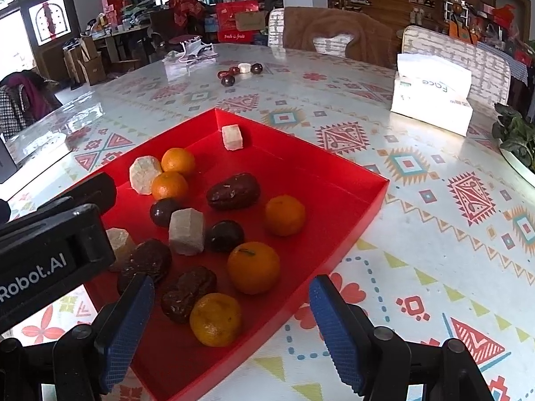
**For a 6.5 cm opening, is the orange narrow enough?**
yes

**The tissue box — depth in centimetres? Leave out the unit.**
30.2

